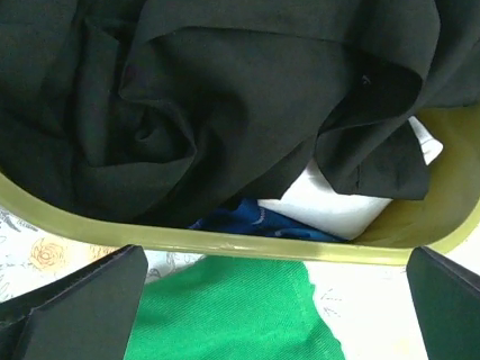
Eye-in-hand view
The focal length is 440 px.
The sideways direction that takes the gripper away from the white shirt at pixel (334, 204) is left.
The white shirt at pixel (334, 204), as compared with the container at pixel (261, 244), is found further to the right in the image.
